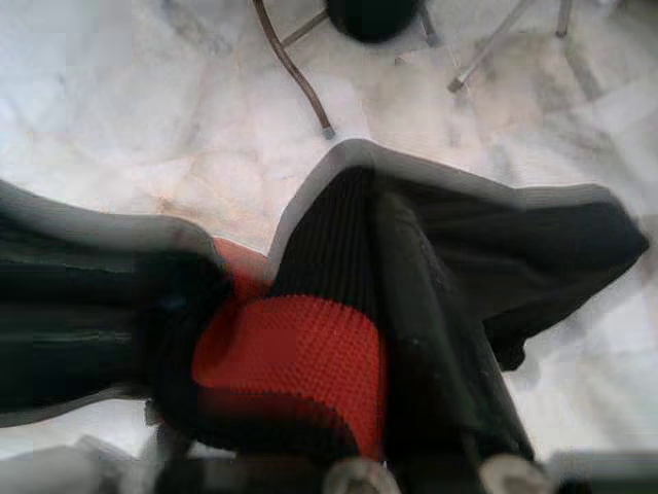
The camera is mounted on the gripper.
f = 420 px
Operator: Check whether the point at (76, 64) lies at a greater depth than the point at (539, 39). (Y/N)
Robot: N
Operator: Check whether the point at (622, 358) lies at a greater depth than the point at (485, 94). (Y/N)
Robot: N
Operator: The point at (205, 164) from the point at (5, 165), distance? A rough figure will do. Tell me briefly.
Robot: ~430 mm
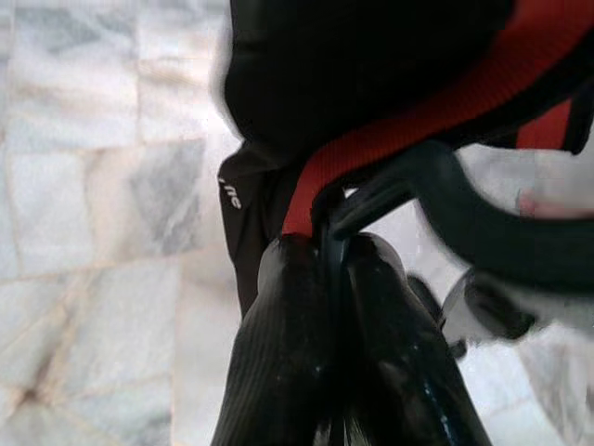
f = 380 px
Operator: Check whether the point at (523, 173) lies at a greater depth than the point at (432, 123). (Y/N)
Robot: Y
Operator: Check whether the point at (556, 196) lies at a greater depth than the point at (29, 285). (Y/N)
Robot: Y
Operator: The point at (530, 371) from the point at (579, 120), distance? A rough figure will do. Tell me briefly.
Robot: ~861 mm
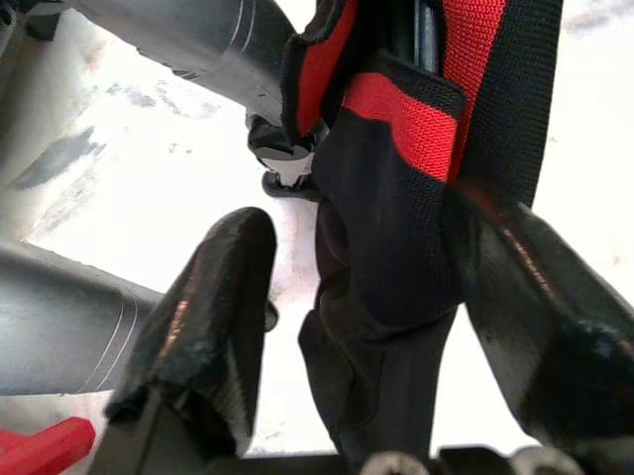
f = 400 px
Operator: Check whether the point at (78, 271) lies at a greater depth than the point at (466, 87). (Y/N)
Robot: Y
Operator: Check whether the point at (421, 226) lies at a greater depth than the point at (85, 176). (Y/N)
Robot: N
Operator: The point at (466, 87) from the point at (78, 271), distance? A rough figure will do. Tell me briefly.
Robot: ~279 mm
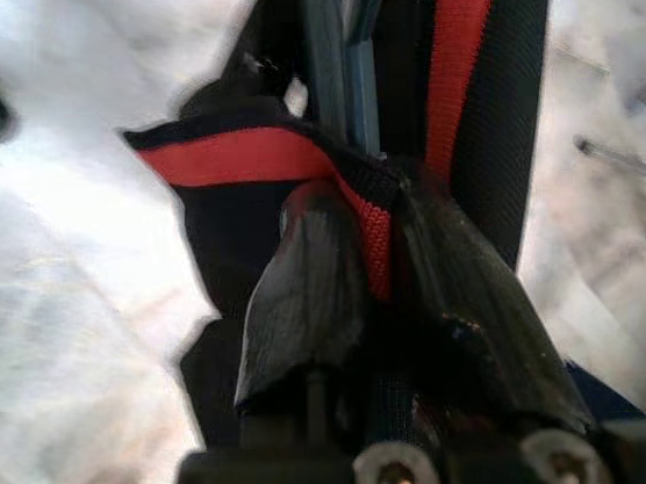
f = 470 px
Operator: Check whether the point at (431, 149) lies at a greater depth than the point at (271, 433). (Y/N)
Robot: Y
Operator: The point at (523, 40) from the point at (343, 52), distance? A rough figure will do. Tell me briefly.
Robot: ~35 mm
